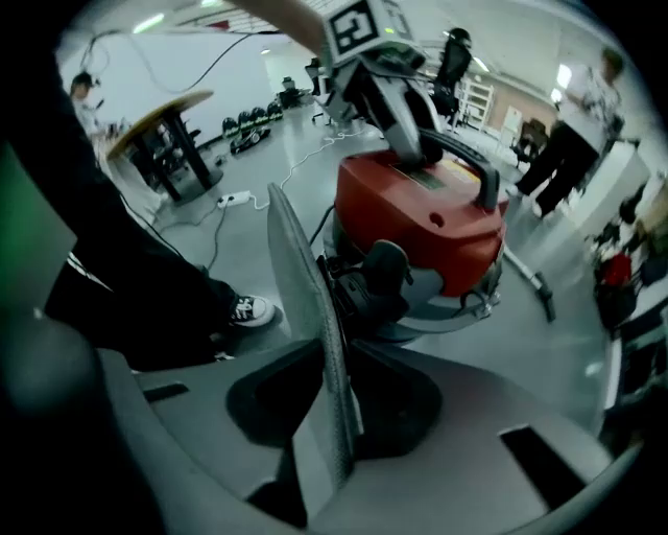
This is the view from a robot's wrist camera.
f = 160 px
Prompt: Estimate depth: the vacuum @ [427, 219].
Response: 10.9 centimetres.

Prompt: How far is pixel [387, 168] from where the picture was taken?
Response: 15.1 centimetres.

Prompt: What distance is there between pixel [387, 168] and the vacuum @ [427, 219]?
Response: 8.2 centimetres.

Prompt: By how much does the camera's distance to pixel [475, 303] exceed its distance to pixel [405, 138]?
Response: 2.0 centimetres.

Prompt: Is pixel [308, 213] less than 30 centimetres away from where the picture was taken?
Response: Nope.

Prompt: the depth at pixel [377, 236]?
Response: 14.1 centimetres.

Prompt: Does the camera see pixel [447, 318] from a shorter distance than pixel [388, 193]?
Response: Nope.

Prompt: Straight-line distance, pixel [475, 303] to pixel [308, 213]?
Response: 77.6 centimetres.

